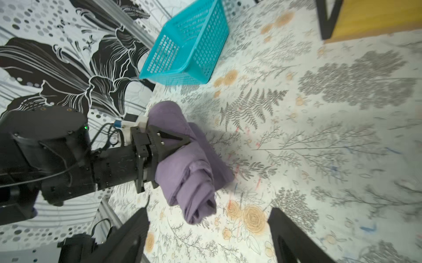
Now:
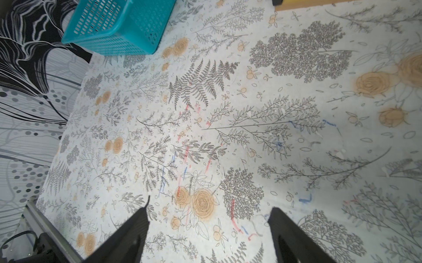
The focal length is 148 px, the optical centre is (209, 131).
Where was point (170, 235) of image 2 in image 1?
[221, 245]
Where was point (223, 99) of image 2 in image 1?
[272, 123]
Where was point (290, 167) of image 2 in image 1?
[348, 192]
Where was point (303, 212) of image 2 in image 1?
[366, 241]
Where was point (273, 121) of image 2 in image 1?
[326, 145]
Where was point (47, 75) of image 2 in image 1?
[125, 101]
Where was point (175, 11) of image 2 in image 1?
[225, 48]
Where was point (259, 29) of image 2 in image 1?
[308, 60]
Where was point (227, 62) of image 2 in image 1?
[275, 90]
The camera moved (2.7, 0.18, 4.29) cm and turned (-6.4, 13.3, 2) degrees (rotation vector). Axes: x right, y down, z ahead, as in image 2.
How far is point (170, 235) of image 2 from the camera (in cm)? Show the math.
Match in image 1: (221, 245)
Lens distortion: small, but non-square pixels can throw off triangulation
Depth ≈ 23.4 cm
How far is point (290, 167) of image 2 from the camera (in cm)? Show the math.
Match in image 1: (348, 192)
Lens distortion: small
Without the rotation = (348, 192) rotated by (6.4, -13.3, -2) degrees = (292, 162)
Shift in y = 162 − 167 = -5 px, too small to triangulate
Depth ≈ 18.2 cm
